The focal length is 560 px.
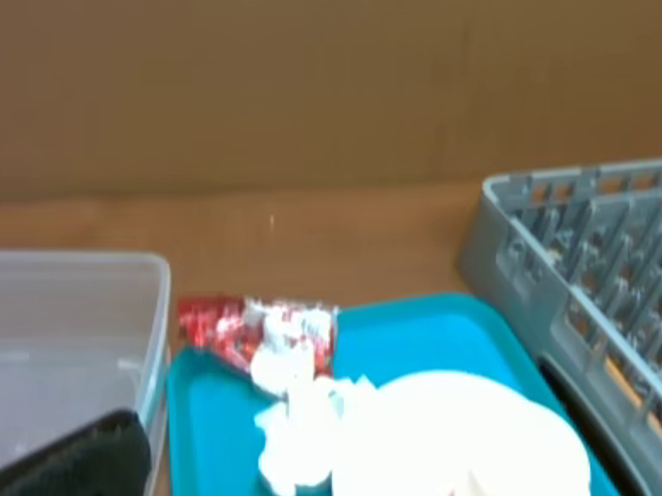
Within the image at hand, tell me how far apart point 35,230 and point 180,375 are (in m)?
0.263

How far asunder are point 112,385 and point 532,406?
1.103 ft

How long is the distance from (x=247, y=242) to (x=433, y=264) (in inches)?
8.04

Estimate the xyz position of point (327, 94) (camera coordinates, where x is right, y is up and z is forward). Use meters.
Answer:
(-0.002, 0.171, 0.629)

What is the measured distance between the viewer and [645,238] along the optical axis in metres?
0.621

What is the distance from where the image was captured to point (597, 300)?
1.785 feet

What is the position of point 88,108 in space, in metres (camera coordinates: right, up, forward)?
(-0.241, 0.141, 0.598)

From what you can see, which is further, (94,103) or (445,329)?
(94,103)

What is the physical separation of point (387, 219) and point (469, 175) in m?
0.150

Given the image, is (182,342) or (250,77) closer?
(182,342)

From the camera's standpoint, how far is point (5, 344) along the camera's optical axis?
0.477m

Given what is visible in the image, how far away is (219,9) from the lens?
55.7 centimetres

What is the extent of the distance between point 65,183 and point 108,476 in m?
0.617

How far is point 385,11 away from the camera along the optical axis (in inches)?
22.89

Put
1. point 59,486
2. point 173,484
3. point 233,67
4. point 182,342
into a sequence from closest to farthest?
1. point 59,486
2. point 173,484
3. point 182,342
4. point 233,67

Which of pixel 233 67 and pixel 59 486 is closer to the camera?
pixel 59 486

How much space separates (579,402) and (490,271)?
0.158 metres

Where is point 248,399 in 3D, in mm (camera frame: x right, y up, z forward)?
(-64, -121, 458)

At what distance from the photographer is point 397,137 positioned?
0.680 m

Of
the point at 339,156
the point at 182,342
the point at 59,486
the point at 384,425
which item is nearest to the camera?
the point at 59,486

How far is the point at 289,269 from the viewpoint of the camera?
23.23 inches

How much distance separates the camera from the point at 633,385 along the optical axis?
39.0 centimetres

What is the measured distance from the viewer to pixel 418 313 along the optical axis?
21.02 inches
